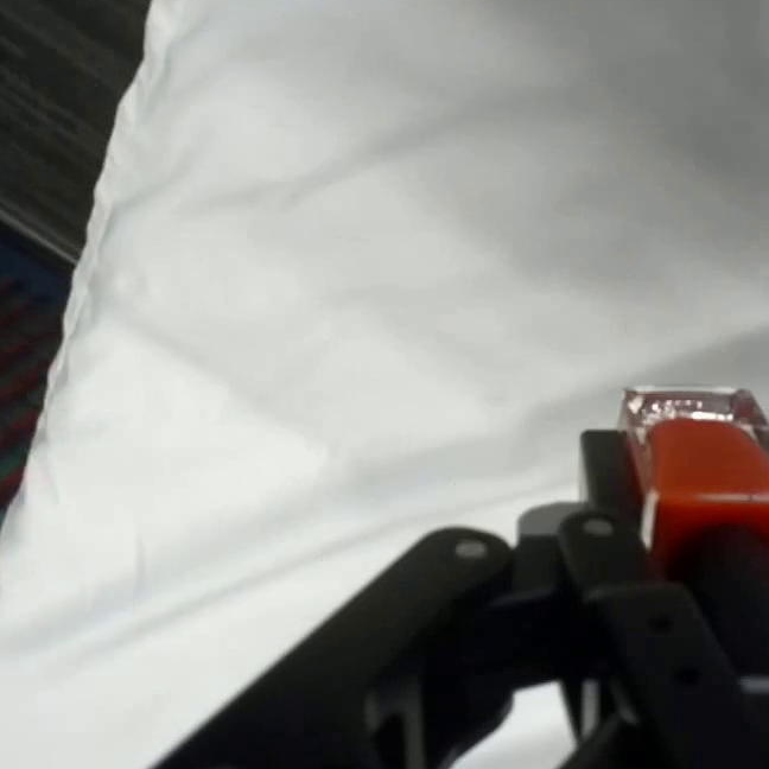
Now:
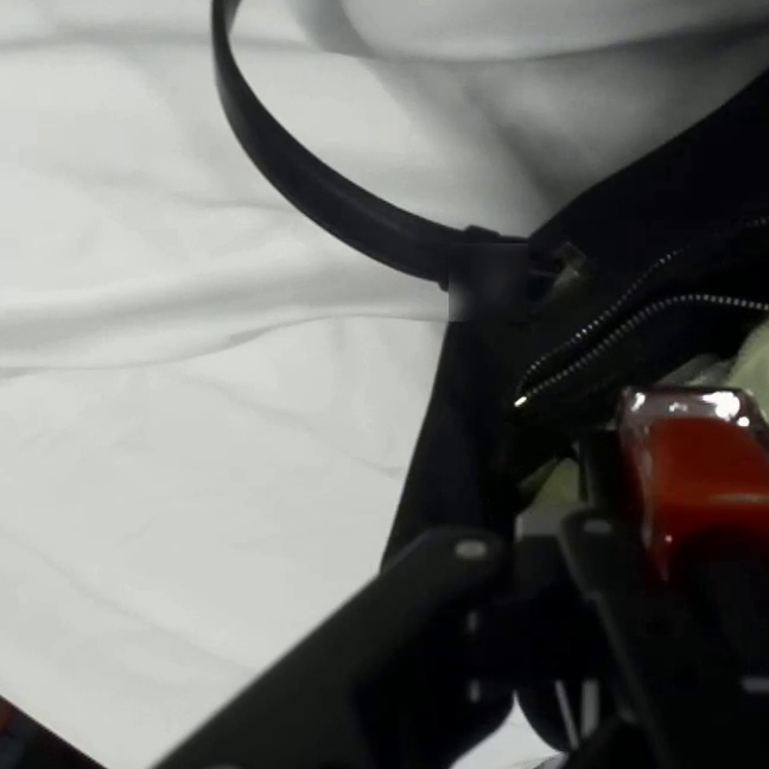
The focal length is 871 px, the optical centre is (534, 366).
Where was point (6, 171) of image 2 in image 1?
hidden
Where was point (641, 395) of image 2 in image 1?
moved
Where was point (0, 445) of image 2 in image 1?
out of view
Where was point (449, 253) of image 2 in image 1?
out of view
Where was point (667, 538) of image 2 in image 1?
moved
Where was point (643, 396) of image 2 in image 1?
moved
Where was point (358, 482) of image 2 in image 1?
out of view
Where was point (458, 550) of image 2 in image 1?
on the gripper
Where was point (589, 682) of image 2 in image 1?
on the gripper
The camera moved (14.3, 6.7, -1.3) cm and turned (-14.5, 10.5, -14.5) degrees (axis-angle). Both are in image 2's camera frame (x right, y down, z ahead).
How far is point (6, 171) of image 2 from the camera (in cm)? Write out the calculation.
Match in image 1: hidden, so can't triangulate
Estimated depth ≈ 31.8 cm
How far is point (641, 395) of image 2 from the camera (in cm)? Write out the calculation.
Match in image 1: it moved, so can't triangulate
Estimated depth ≈ 17.1 cm
